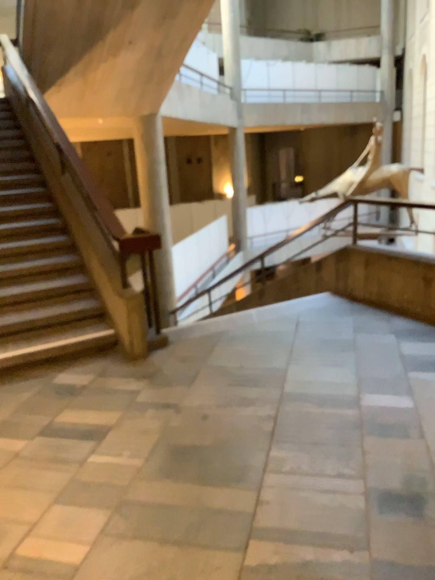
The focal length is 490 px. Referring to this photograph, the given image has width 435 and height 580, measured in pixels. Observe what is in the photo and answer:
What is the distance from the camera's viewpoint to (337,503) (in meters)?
2.10

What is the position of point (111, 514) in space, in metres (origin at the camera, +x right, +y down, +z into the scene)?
(-0.46, 1.00, 2.12)

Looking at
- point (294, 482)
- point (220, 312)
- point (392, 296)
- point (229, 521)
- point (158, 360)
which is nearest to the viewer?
point (229, 521)

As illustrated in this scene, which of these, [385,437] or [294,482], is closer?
[294,482]

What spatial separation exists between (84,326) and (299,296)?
215 centimetres

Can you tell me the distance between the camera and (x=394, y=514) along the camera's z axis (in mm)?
2008

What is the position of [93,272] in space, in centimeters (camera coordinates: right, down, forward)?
(-97, -9, 387)

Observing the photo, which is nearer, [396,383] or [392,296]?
[396,383]

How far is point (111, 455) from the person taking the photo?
8.36ft

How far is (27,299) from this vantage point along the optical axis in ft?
13.9

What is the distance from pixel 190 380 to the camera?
3334 millimetres

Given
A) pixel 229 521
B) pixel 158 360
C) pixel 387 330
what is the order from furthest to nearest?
pixel 387 330 > pixel 158 360 > pixel 229 521

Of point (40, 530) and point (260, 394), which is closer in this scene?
point (40, 530)

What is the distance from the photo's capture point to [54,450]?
8.63 feet

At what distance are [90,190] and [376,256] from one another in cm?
258

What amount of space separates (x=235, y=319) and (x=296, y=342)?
806mm

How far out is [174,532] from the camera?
2.00 metres

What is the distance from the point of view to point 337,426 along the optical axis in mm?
2670

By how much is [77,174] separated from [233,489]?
297cm

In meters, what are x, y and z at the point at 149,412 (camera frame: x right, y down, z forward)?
(-0.40, 0.77, 2.95)

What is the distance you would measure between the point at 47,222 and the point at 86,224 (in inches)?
33.1

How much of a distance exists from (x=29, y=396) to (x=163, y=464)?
1.29m

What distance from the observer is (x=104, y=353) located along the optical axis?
3.87 m
